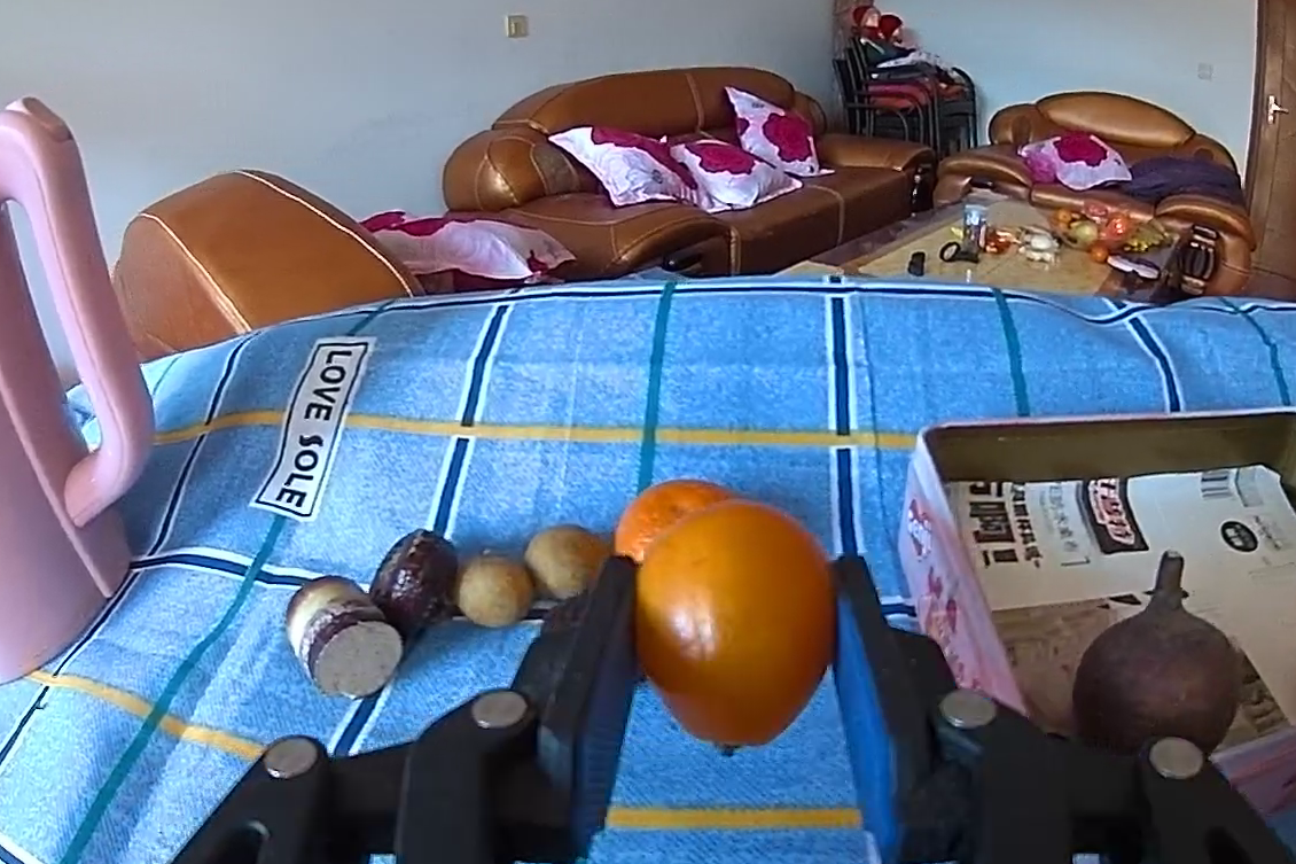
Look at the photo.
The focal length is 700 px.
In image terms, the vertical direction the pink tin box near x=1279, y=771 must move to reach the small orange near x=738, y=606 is up.
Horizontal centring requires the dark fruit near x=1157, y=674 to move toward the left.
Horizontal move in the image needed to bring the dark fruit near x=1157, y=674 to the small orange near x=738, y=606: left.
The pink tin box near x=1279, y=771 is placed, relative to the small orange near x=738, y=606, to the right in this shot.
